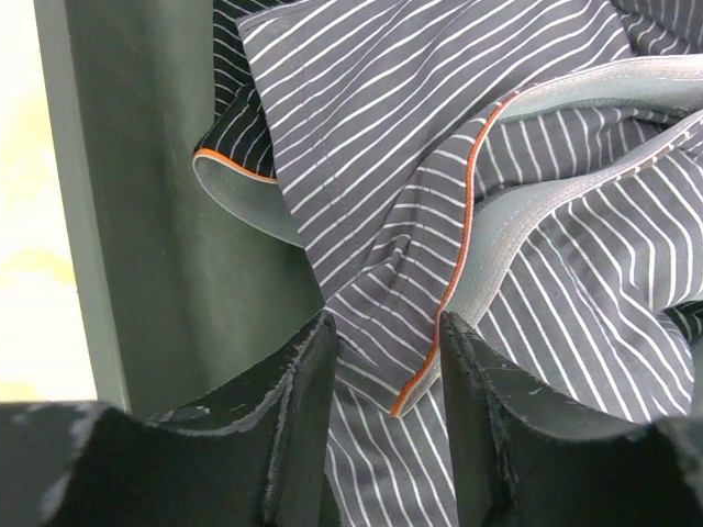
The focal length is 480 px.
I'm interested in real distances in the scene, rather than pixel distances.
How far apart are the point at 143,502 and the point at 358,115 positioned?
0.453 feet

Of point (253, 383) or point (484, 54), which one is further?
point (484, 54)

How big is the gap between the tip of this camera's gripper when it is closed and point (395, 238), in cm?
2.7

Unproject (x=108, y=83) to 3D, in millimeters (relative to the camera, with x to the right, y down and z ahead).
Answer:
(-77, -57, 155)

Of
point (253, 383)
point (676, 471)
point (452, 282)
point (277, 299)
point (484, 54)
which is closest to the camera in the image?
point (676, 471)

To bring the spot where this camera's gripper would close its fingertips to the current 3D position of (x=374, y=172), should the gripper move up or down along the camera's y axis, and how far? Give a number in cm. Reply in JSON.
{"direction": "up", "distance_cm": 4.9}

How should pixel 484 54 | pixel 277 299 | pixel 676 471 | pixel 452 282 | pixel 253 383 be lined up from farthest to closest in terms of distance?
pixel 277 299 > pixel 484 54 > pixel 452 282 > pixel 253 383 > pixel 676 471

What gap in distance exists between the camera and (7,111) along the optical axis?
0.658 ft

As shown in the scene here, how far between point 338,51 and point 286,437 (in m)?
0.14

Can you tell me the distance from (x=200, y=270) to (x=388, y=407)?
0.299ft

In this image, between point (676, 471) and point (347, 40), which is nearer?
point (676, 471)

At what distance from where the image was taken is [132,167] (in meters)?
0.16

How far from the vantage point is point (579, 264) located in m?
0.14

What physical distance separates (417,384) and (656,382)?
0.257 ft

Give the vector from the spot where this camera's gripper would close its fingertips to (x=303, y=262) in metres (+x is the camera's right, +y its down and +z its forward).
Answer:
(-0.030, -0.020, 0.043)

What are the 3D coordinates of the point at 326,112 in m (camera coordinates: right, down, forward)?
(-0.008, -0.052, 0.163)

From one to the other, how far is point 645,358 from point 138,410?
6.07 inches

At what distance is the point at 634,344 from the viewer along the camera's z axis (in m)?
0.14

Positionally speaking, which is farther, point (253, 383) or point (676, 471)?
point (253, 383)

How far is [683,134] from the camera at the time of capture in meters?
0.14

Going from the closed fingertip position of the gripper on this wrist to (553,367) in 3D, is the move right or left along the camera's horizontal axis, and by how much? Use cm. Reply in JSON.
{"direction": "right", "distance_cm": 5.1}

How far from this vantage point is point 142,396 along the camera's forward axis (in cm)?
14.2

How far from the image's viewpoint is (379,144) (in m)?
0.15

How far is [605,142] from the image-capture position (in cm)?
15.0

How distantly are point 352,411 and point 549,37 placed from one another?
143 mm

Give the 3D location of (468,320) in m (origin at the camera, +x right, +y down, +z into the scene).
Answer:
(0.036, 0.017, 0.142)

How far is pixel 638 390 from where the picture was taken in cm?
14.2
